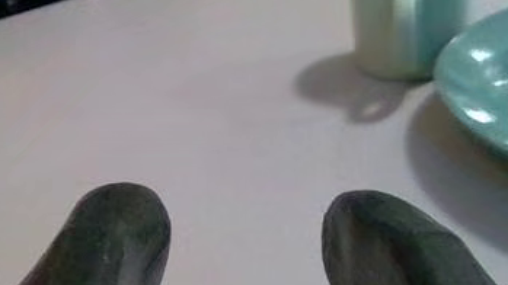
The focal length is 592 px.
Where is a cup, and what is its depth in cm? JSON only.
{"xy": [409, 2], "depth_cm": 35.4}
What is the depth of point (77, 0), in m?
0.79
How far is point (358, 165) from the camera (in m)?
0.33
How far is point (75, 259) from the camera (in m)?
0.07
